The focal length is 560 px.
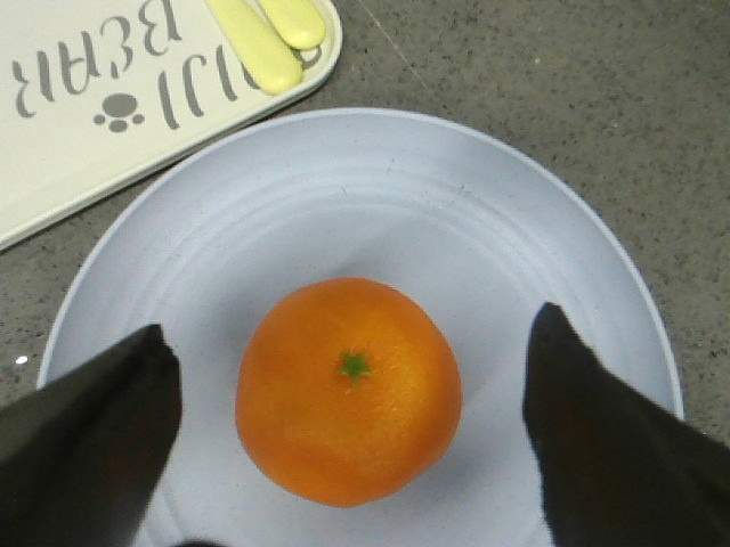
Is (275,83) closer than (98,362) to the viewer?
No

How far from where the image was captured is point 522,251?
0.237m

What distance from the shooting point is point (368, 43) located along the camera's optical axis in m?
0.275

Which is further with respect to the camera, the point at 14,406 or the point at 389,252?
the point at 389,252

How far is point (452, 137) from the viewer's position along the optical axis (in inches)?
9.03

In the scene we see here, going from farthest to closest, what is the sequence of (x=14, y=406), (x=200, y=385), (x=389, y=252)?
1. (x=389, y=252)
2. (x=200, y=385)
3. (x=14, y=406)

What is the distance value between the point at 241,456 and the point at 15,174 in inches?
5.95

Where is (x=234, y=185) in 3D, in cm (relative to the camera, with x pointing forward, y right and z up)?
(22.7, -5.3, 2.6)

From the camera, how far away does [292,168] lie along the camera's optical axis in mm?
234

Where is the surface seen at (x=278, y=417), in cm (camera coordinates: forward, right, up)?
(16.4, -2.5, -5.0)

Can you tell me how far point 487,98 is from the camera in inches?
10.65

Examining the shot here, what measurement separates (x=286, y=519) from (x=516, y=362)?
0.107 m

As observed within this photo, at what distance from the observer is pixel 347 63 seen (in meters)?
0.271

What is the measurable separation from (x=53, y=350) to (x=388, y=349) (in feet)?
0.378

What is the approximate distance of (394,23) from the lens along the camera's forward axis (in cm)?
28.0

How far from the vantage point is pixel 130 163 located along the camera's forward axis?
9.56 inches

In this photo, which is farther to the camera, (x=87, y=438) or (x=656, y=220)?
(x=656, y=220)

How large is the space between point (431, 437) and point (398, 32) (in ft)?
0.648

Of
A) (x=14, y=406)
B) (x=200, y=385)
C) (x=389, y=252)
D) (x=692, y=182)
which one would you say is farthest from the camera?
(x=692, y=182)

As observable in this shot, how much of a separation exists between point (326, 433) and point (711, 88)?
256mm

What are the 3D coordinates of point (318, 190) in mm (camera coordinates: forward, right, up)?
(239, -20, 25)

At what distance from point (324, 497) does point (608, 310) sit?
0.431ft

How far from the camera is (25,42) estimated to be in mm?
259
